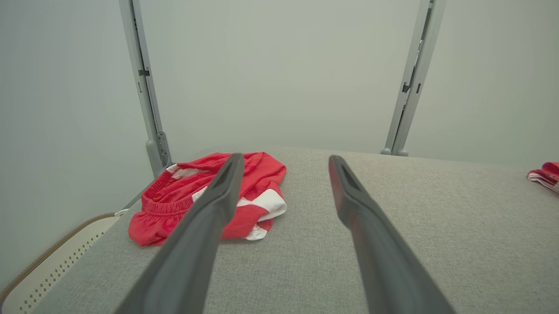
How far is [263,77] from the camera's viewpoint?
806 mm

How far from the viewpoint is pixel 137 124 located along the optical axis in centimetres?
75.5

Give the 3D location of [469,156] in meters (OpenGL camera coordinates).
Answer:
(0.764, -0.023, -0.832)

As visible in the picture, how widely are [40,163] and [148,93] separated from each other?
18.98 inches

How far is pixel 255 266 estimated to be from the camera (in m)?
0.242

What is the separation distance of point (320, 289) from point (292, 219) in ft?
0.320

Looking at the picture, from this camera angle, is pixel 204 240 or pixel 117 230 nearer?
pixel 204 240

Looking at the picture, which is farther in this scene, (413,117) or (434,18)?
(413,117)

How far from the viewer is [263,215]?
0.896 ft

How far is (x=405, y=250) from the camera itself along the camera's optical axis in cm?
6.1

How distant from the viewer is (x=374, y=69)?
75.2 centimetres

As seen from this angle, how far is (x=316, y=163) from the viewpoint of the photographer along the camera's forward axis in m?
0.452

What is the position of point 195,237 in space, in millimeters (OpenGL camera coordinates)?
(-26, -27, -65)

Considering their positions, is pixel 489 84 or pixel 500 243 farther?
pixel 489 84

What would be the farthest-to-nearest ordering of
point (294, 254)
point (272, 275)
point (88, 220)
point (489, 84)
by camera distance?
point (489, 84) → point (88, 220) → point (294, 254) → point (272, 275)

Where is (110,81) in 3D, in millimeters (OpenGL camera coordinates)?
(-508, 210, -629)

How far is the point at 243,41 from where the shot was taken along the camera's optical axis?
0.760 meters

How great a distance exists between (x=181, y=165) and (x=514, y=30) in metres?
1.058

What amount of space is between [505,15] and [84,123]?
4.241 feet

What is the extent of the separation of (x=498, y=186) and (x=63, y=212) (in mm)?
969

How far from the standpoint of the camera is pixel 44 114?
46.0 cm

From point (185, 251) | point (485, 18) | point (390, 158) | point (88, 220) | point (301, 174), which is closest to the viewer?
point (185, 251)

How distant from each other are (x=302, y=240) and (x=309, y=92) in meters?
0.642
